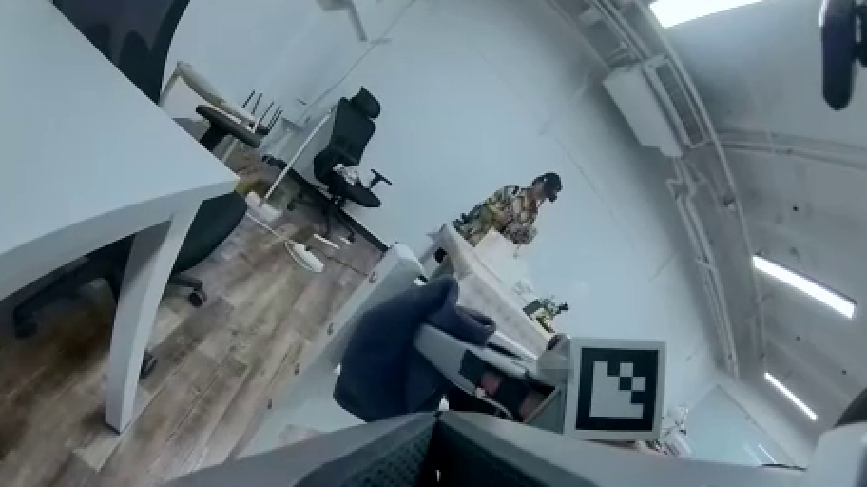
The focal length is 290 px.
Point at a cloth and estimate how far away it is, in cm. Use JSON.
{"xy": [386, 379], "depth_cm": 24.7}
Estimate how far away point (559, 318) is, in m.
3.401
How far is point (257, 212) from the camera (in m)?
1.649
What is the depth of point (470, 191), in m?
2.739
